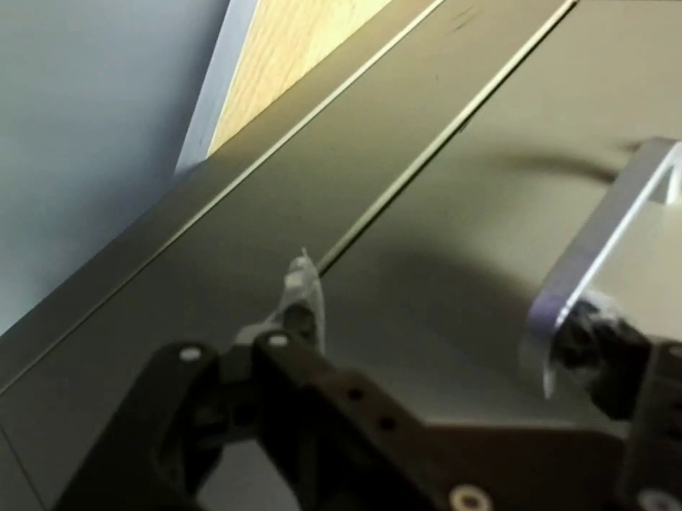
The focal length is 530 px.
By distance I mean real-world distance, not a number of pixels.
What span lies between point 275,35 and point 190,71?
0.197 feet

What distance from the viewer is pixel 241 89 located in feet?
1.017

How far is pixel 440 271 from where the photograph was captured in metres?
0.201

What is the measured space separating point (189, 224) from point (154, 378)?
0.583 feet

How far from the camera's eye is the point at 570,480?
85mm

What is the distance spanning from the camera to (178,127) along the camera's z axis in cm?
33.4

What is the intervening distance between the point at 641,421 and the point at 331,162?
0.199m

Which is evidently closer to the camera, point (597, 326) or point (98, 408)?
point (597, 326)

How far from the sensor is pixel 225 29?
0.993 ft

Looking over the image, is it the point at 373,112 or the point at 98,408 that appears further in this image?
the point at 373,112

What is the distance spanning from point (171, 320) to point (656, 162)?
0.188m

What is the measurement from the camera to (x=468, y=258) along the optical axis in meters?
0.201

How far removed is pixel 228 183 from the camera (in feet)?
0.926

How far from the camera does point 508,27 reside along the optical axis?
303 mm

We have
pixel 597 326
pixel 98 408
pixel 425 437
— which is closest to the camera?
pixel 425 437

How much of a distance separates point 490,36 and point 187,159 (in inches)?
7.43

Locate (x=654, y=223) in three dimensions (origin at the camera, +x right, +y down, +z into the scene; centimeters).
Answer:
(10.8, -1.1, 18.6)

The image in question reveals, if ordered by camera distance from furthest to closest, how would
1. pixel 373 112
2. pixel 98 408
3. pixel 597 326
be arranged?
pixel 373 112
pixel 98 408
pixel 597 326

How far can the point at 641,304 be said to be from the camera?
16.8cm

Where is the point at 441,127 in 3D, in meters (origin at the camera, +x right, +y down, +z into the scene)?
(0.048, -0.062, 0.259)

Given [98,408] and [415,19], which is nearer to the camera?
[98,408]

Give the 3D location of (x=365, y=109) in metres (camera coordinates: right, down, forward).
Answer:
(0.013, -0.080, 0.291)
